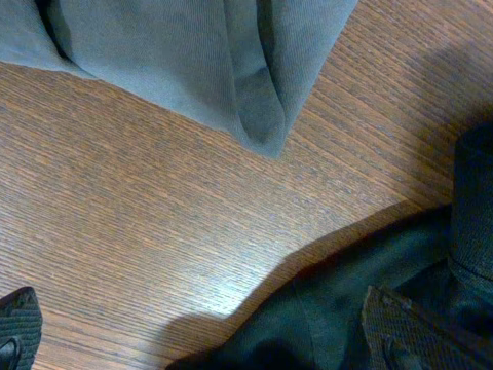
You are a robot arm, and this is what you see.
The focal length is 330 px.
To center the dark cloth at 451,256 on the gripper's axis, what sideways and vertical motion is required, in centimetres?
13.9 cm right, then 4.5 cm down.

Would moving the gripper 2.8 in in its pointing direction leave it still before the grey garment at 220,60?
Nope.

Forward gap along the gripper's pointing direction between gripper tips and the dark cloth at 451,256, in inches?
3.1 in.

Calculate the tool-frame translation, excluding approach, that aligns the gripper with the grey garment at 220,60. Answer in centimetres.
0.5 cm right, then 6.2 cm up.

